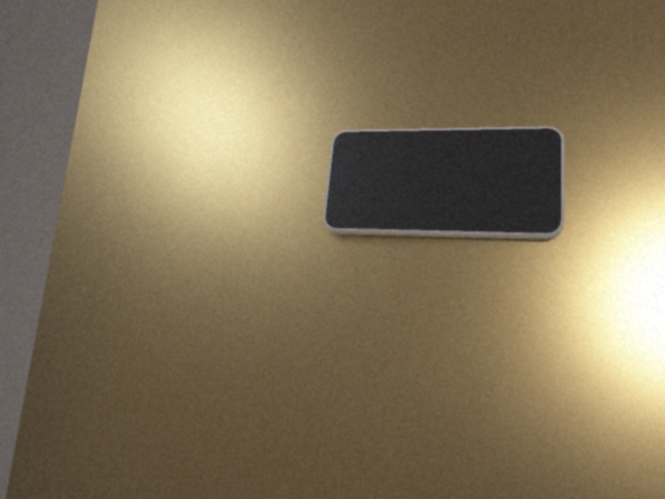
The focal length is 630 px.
Input: Quick check: how far is the phone near x=447, y=183 from the point at x=320, y=277 in millimeters? Just the number.
Output: 106
Input: Depth to the point at x=320, y=277, please. In millimeters, please. Just the number.
Output: 432
Input: Can you measure the point at x=493, y=209 to the point at x=381, y=196 in millimeters? Just the number.
Output: 75
Input: Check whether the distance from the camera to the phone near x=447, y=183 is below 640 mm. Yes or no?
Output: yes
Input: what is distance of the point at x=381, y=196 to the camera
In millimeters, please. Just the number.
Output: 428
Input: Depth of the point at x=493, y=209 from the viewer in millimeters? Just the number.
Output: 405
Input: How much distance separates the camera from the point at x=403, y=357 in millimeters? Just the number.
Output: 403
